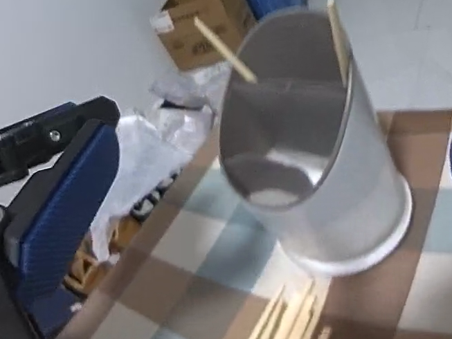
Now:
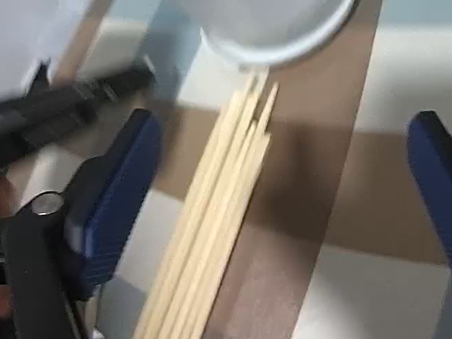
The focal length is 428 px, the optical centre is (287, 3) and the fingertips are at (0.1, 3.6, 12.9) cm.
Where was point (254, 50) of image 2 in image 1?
[322, 263]
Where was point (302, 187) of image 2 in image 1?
out of view
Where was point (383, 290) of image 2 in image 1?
out of view
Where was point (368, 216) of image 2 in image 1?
out of view
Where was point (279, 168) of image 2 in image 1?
out of view
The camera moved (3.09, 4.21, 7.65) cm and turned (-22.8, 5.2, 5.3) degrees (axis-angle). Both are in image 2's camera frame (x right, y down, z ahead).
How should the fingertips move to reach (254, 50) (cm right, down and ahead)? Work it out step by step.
In image 1: (322, 263)
Lens distortion: too large to triangulate
Depth by eye ≈ 25.3 cm
Right of the camera = (x - centre x) * depth / focal length = (254 - 287) * 25.3 / 428 = -2.0 cm
Down from the camera = (y - centre y) * depth / focal length = (50 - 3) * 25.3 / 428 = 2.8 cm
Offset = (right, down, depth) - fingertips = (-2.0, 2.8, 25.3) - (0.1, 3.6, 12.9) = (-2.1, -0.8, 12.4) cm
If I closed now, would that point be between the fingertips? no
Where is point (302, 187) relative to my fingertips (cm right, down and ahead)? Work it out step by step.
In image 1: out of view, so can't triangulate
Depth by eye ≈ 20.6 cm
Right of the camera ≈ 0.8 cm
Down from the camera ≈ 9.4 cm
Offset = (right, down, depth) - fingertips = (0.8, 9.4, 20.6) - (0.1, 3.6, 12.9) = (0.7, 5.8, 7.7) cm
If I closed now, would that point be between the fingertips? no
